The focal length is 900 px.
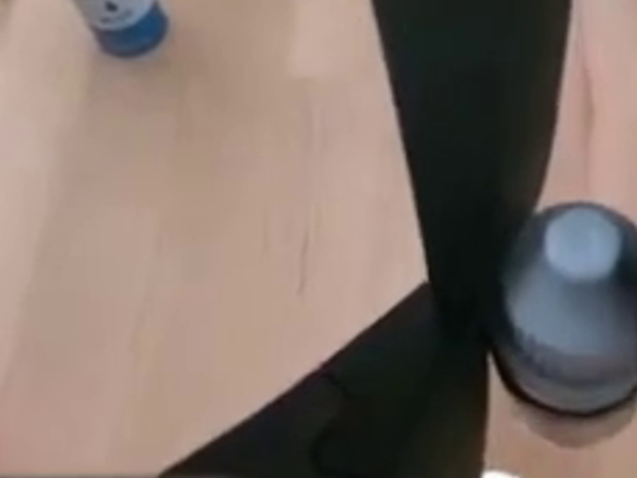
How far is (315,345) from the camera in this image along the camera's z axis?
0.380 m

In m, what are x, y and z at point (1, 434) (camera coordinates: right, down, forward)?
(-0.118, 0.074, 0.389)

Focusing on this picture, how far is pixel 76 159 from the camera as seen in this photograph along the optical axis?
1.431 ft

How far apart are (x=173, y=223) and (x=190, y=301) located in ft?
0.123

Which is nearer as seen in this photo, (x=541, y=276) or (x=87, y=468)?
(x=541, y=276)

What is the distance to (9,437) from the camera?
389 millimetres

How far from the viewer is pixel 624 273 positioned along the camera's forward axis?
74 millimetres

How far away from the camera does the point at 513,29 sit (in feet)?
0.218

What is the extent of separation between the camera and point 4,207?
0.432 metres

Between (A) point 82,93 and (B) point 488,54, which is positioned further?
(A) point 82,93

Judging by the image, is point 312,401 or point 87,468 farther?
point 87,468

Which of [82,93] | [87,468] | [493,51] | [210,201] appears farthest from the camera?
[82,93]

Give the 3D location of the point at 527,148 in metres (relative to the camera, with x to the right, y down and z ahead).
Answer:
(0.018, -0.008, 0.076)

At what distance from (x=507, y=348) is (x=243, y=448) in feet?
0.091

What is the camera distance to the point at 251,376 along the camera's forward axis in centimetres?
38.0

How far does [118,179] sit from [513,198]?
368 mm

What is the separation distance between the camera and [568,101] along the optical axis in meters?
0.403

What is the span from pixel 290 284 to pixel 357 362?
0.314 meters

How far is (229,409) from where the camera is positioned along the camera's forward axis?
0.376 metres

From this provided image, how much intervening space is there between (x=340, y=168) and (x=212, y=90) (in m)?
0.076

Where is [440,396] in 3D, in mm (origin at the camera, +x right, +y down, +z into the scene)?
(11, 14, 79)

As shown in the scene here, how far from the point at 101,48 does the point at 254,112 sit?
86 mm

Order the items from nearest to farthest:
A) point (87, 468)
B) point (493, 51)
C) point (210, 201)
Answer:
1. point (493, 51)
2. point (87, 468)
3. point (210, 201)
